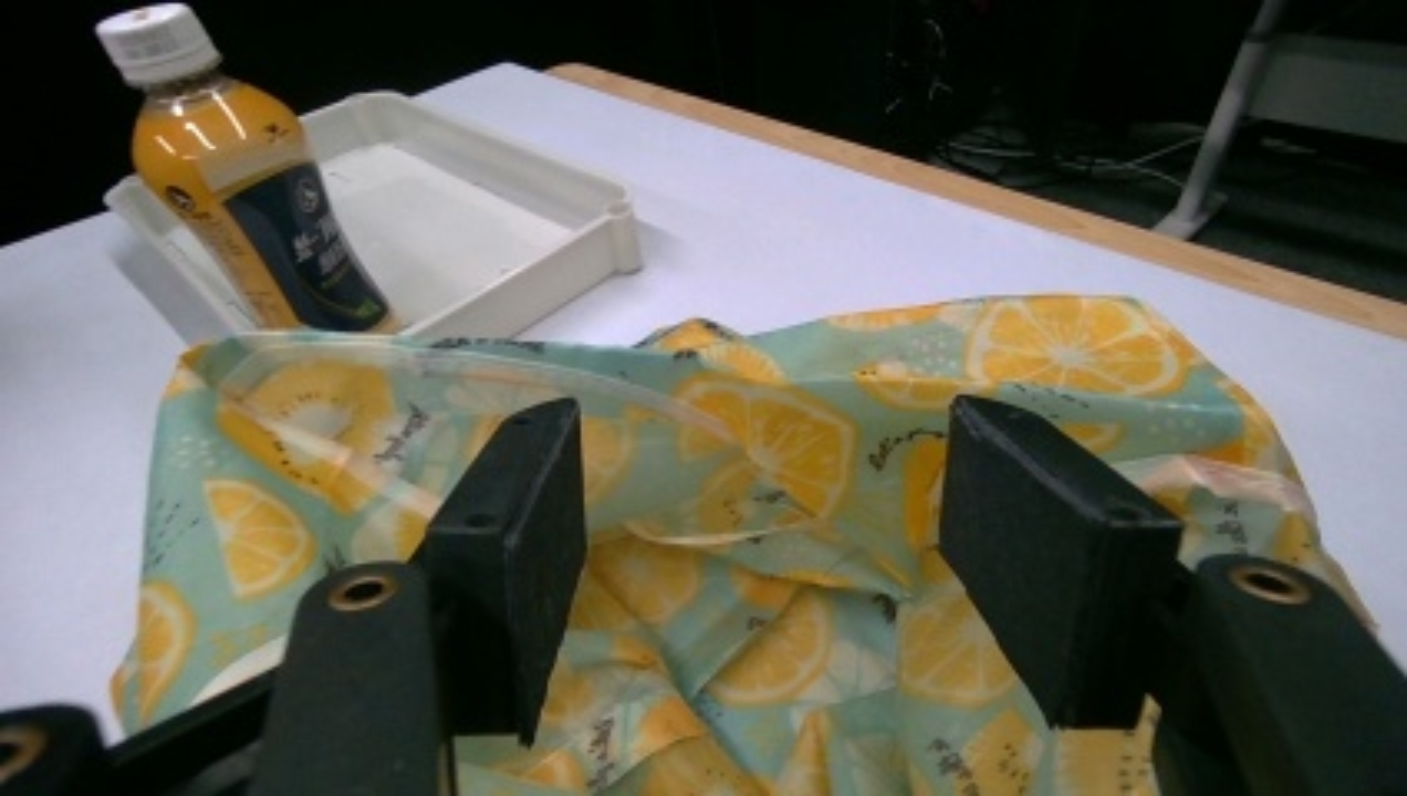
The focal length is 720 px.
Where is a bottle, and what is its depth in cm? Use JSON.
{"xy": [220, 150], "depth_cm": 26.1}
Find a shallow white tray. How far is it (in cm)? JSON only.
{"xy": [486, 227], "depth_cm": 45.9}
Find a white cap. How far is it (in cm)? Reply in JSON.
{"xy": [154, 38], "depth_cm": 24.4}
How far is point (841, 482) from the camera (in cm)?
18.1
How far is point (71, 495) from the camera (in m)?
0.322
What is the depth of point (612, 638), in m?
0.212
